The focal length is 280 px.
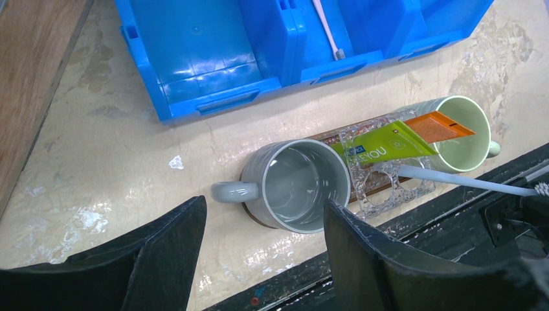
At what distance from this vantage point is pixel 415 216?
1.439 feet

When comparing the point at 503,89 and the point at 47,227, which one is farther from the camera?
the point at 503,89

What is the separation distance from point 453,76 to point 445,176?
0.867ft

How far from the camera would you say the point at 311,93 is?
399mm

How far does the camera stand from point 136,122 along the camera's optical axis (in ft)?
1.085

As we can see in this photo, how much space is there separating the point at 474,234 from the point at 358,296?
1.619ft

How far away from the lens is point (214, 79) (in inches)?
14.11

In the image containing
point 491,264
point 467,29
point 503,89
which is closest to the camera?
point 467,29

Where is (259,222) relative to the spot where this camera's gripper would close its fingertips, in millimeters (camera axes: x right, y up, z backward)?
(-17, -61, -214)

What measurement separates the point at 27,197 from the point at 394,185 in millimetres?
394

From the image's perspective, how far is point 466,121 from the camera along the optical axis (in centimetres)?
35.1

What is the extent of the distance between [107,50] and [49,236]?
217mm

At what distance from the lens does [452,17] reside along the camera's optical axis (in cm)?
42.0

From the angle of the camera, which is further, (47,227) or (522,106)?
(522,106)

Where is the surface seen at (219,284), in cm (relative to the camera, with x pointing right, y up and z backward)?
(-7.3, -15.8, -34.4)

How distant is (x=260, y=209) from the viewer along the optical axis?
27.4cm

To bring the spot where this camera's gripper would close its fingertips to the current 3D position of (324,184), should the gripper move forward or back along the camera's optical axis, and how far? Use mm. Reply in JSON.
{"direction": "forward", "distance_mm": 162}

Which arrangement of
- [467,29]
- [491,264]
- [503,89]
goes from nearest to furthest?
[467,29] → [491,264] → [503,89]

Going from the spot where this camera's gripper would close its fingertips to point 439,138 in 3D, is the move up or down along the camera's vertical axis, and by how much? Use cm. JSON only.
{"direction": "up", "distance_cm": 4.2}

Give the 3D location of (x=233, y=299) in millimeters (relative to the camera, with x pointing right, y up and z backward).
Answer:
(-57, -182, -356)

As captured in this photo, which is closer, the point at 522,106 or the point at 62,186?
the point at 62,186

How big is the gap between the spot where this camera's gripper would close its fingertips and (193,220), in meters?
0.039

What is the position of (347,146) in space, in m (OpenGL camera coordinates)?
(0.071, 0.010, -0.285)

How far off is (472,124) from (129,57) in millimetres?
431

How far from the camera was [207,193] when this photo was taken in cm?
34.9

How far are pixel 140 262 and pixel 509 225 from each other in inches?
23.60

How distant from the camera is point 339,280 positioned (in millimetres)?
109
